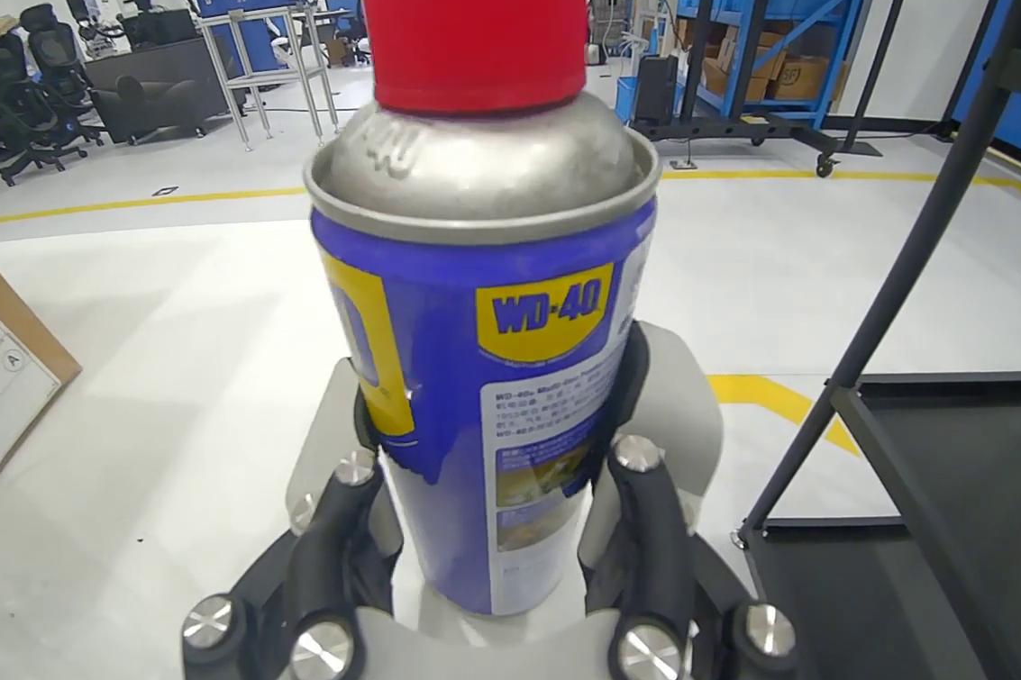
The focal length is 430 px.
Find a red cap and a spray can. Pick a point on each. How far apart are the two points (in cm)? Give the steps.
Red cap: pixel (474, 2), depth ≈ 5.7 cm
Spray can: pixel (482, 283), depth ≈ 6.5 cm
Offset across the image ≈ 3.8 cm
Depth offset = 6.5 − 5.7 = 0.8 cm
Straight-line distance = √(offset across the image² + depth offset²) = √(3.8² + 0.8²) = 3.9 cm
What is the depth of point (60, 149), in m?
3.397
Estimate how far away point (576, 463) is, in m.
0.100
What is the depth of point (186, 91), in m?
3.332
